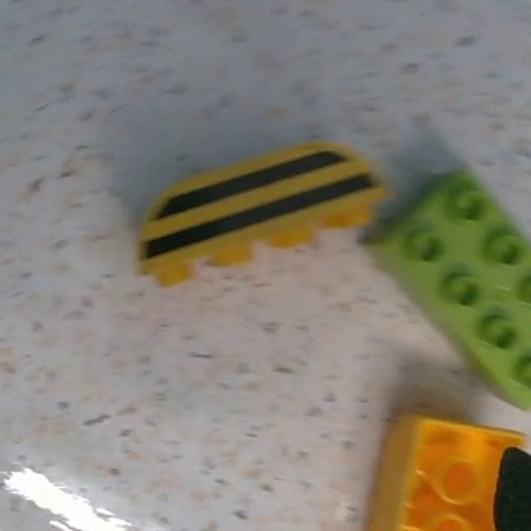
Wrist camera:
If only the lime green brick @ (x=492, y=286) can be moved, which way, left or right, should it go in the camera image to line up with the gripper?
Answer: left
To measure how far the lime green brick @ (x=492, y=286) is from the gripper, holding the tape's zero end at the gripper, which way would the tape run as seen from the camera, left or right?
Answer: right
